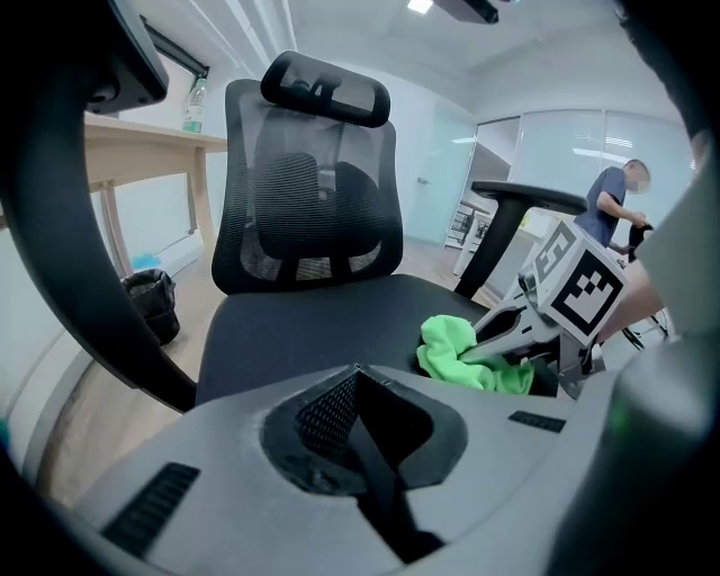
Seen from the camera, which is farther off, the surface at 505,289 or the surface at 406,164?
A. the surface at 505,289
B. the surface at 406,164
B

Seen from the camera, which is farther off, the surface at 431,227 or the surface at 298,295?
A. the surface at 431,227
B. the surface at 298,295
A

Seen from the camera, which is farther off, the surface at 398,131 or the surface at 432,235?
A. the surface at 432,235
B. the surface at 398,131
A

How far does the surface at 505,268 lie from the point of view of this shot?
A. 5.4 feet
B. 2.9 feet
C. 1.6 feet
A

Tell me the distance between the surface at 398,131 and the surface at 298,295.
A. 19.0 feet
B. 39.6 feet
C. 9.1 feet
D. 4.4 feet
C

